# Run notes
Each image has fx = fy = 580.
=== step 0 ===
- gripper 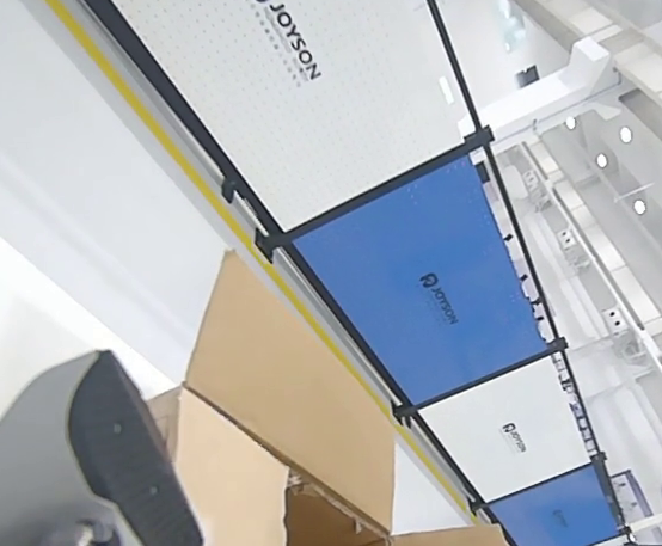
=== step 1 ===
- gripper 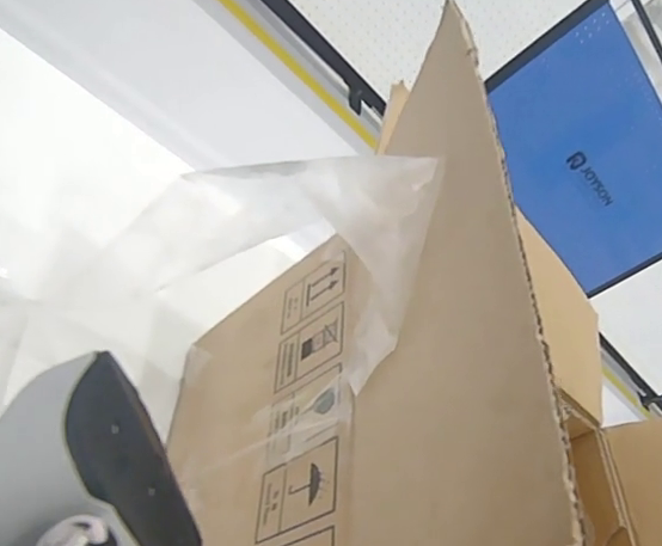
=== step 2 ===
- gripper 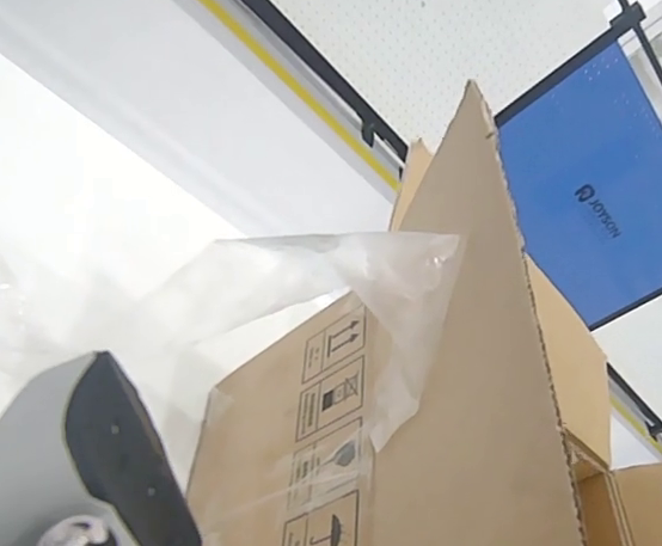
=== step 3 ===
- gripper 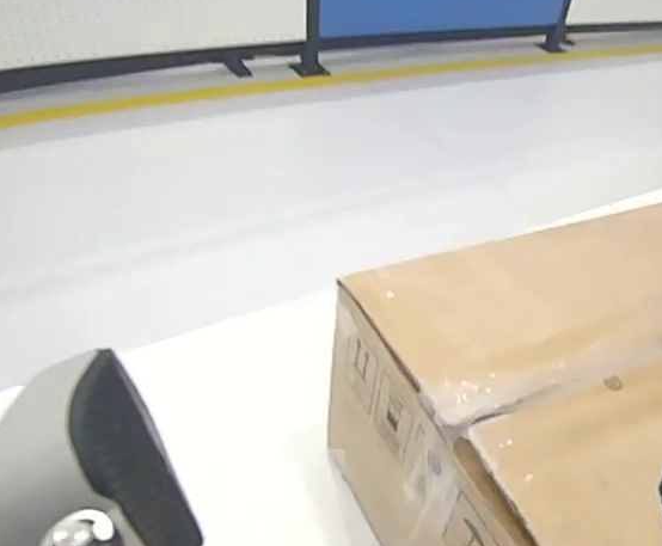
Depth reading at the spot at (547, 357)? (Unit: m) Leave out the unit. 0.27
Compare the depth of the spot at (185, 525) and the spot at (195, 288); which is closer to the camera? spot at (185, 525)
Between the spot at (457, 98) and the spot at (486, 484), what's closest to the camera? spot at (486, 484)
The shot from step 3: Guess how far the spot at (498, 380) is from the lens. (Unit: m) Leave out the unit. 0.26
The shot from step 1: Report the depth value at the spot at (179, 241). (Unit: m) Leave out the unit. 0.25
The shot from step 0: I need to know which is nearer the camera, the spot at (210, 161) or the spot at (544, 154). spot at (210, 161)
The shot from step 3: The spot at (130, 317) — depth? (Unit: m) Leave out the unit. 1.42
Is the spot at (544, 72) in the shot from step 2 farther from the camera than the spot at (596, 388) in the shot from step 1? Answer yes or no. yes
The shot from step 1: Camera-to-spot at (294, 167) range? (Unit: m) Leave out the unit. 0.21
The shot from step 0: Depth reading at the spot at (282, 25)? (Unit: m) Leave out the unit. 2.27
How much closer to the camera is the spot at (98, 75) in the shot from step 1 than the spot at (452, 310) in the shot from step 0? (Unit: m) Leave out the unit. 1.54
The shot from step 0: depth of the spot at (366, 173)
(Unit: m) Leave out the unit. 2.64
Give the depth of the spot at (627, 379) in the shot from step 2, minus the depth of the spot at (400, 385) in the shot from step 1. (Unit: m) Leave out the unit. 3.29
